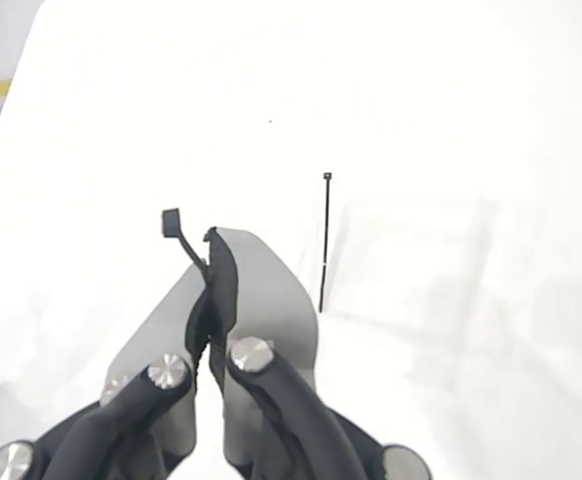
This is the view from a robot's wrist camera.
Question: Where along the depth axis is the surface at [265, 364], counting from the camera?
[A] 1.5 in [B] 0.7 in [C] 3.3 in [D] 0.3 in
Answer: [C]

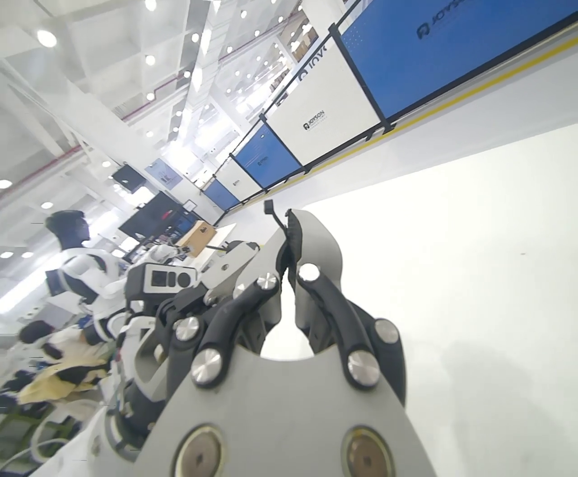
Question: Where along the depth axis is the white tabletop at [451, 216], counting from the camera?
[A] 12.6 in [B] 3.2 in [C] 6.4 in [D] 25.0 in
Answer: [A]

